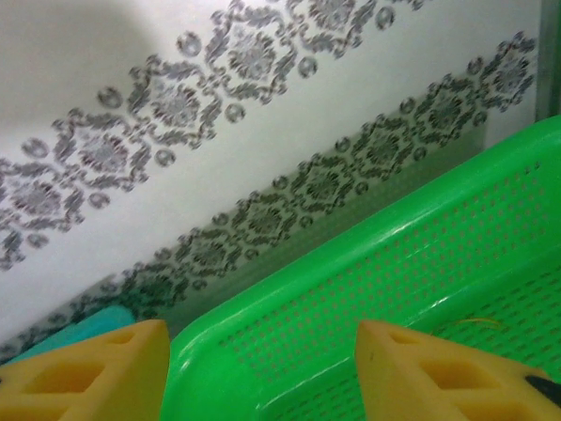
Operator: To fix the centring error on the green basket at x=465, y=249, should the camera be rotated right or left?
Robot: Right.
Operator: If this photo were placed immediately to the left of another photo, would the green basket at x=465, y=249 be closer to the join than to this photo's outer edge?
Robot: Yes.
